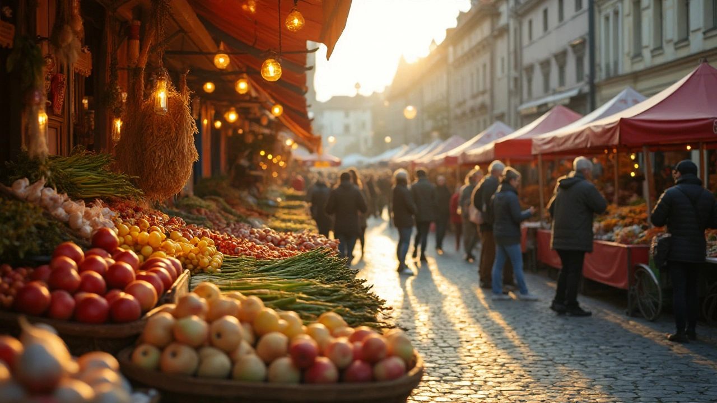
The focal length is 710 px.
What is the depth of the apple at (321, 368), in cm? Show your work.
Opposite edges: (304, 373), (338, 373)
Real span ≈ 14.5 cm
Apparent span = 338 - 304 = 34 px
Distance from the camera = focal length * real span / apparent span = 710 * 14.5 / 34 = 302.8 cm
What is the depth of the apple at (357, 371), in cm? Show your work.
Opposite edges: (343, 373), (372, 373)
Real span ≈ 12.9 cm
Apparent span = 372 - 343 = 29 px
Distance from the camera = focal length * real span / apparent span = 710 * 12.9 / 29 = 315.8 cm
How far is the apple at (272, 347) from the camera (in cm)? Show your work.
Opposite edges: (257, 353), (288, 338)
Real span ≈ 15.2 cm
Apparent span = sqrt((288 - 257)^2 + (353 - 338)^2) = 34 px
Distance from the camera = focal length * real span / apparent span = 710 * 15.2 / 34 = 317.4 cm
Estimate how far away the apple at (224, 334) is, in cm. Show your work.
Opposite edges: (227, 315), (227, 352)
Real span ≈ 16.1 cm
Apparent span = 352 - 315 = 37 px
Distance from the camera = focal length * real span / apparent span = 710 * 16.1 / 37 = 308.9 cm
